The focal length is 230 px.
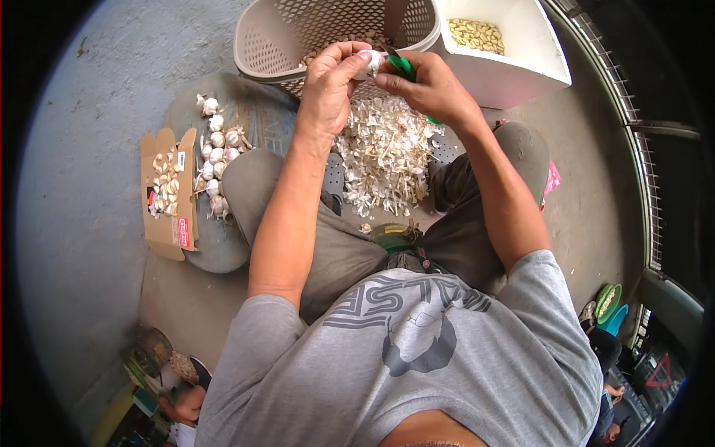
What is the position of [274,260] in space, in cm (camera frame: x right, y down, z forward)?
(-12.5, 3.5, 29.4)

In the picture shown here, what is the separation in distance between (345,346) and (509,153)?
0.375 metres

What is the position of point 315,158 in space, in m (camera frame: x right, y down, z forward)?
(-0.063, -0.094, 0.268)

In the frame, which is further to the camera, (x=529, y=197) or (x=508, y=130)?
(x=508, y=130)

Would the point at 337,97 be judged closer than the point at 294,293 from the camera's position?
Yes

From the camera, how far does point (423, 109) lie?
0.774ft

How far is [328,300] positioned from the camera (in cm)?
39.9

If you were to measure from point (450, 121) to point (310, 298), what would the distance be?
13.83 inches

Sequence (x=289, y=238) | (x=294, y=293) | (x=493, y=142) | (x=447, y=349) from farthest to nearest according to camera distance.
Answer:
(x=294, y=293) → (x=289, y=238) → (x=493, y=142) → (x=447, y=349)

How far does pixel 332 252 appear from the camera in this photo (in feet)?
1.281

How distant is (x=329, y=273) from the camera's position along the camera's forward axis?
1.244ft

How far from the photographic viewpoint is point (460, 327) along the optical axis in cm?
23.8

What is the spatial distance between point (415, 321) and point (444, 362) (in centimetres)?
7.0

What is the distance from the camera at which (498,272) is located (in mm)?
361

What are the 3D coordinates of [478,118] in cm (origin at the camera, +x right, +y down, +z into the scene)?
(13.4, -13.7, 22.2)

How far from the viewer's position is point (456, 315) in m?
0.255

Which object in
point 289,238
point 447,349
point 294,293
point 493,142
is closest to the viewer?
point 447,349

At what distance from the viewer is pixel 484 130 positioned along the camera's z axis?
0.225 m

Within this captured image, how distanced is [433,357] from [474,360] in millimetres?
44

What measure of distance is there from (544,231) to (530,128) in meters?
0.177

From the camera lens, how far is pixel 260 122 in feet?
1.578

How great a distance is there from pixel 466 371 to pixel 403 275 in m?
0.208

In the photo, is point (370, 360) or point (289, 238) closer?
point (370, 360)
